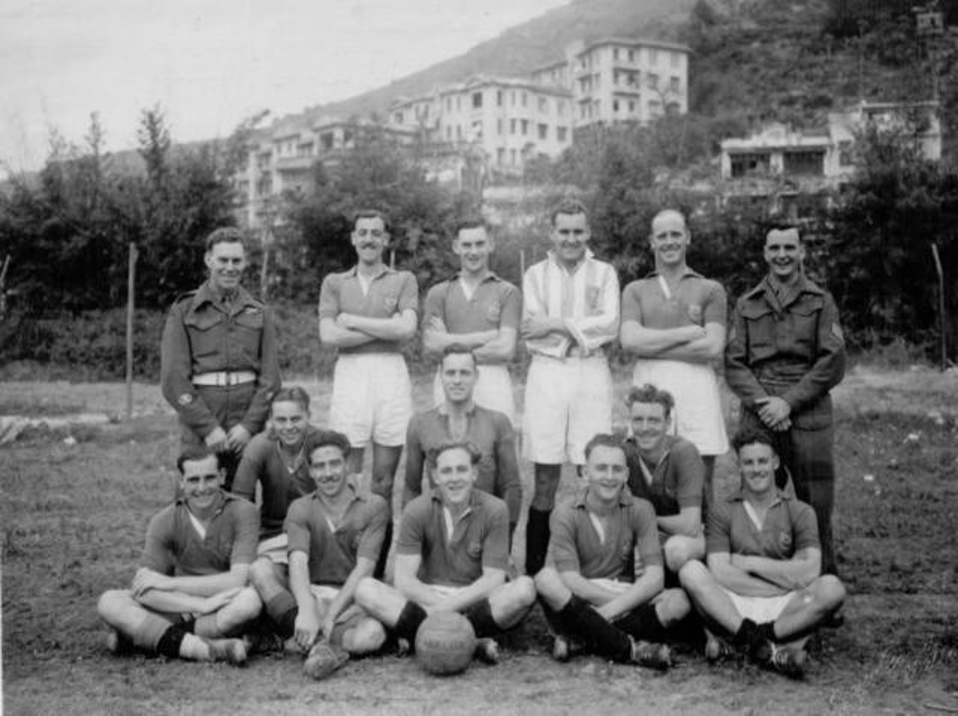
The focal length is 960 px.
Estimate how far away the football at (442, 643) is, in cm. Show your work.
Opposite edges: (446, 610), (446, 676)
Real span ≈ 30.1 cm
Span in pixels = 676 - 610 = 66 px
Distance from the camera = focal length * real span / span in pixels = 960 * 30.1 / 66 = 437.8 cm
